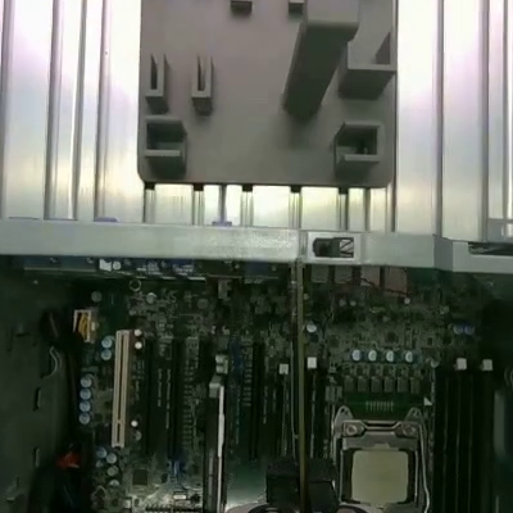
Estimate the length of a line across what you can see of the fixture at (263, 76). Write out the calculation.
True span ≈ 19.5 cm
Endpoints: (140, 75), (394, 79)
Span in the image = √((394 − 140)² + (79 − 75)²) = 254 px
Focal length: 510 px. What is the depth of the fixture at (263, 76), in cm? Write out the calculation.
Distance = focal length × true span ÷ span in the image = 510 × 19.5 ÷ 254 = 39.2 cm
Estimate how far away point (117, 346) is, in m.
0.374
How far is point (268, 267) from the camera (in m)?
0.279
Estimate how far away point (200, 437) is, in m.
0.387
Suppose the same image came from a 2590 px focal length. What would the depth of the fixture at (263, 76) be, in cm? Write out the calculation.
Distance = focal length × true span ÷ span in the image = 2590 × 19.5 ÷ 254 = 198.8 cm
